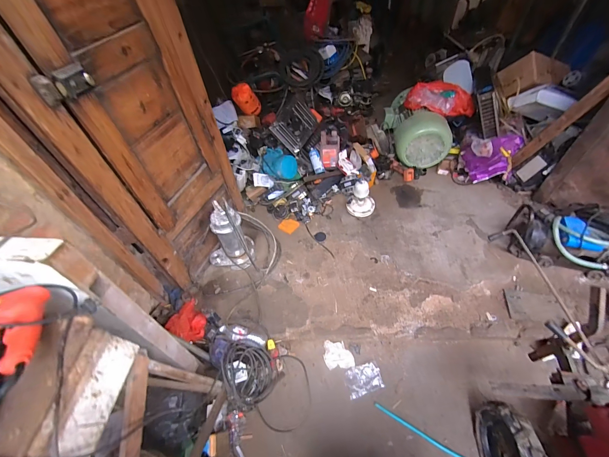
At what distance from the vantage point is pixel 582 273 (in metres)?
1.313

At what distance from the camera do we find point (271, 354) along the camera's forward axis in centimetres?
127.1

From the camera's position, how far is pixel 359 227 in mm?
1636

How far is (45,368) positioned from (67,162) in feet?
2.162

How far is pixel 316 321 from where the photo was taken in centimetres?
129.9

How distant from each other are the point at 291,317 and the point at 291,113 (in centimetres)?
121.8

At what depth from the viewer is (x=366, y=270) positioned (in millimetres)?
1429

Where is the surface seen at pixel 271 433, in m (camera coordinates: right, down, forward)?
(-0.137, 0.842, 1.102)

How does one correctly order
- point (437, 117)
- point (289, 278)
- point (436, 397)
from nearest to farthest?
point (436, 397) < point (289, 278) < point (437, 117)

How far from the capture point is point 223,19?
2008 millimetres

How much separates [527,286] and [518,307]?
0.145m

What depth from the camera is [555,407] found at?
3.613ft

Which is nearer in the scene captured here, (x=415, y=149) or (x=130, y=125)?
(x=130, y=125)

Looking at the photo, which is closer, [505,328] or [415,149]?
[505,328]

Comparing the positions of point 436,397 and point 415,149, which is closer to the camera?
point 436,397

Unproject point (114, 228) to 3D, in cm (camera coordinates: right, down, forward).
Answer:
(-74.5, -0.1, 105.3)

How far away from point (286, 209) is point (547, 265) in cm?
140.9

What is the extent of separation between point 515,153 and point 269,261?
1.682 meters

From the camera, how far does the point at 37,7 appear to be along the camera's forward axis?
62.8 centimetres

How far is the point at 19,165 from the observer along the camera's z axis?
0.743 m

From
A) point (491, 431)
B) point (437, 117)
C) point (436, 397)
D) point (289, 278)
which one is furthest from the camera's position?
point (437, 117)

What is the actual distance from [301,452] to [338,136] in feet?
5.281

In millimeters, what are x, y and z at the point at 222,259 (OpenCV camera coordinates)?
(-449, 170, 1462)
